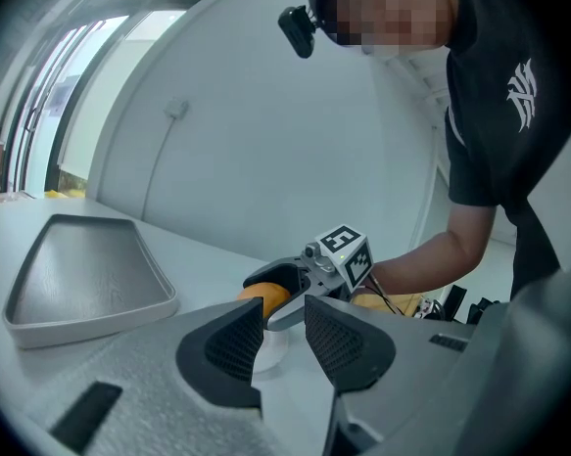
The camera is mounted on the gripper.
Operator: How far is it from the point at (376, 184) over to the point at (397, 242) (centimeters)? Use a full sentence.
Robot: Going straight from the point at (376, 184) to the point at (397, 242) covers 60.9cm.
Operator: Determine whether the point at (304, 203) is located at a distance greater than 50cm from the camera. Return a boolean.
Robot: True
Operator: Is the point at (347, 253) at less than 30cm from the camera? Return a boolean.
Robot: True
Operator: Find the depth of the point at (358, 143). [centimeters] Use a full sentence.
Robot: The camera is separated from the point at (358, 143) by 78.8cm.
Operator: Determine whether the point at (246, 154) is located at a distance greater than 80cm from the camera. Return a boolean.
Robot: False
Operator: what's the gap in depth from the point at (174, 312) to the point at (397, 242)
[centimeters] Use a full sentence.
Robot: From the viewpoint, the point at (397, 242) is farther than the point at (174, 312) by approximately 94.9cm.
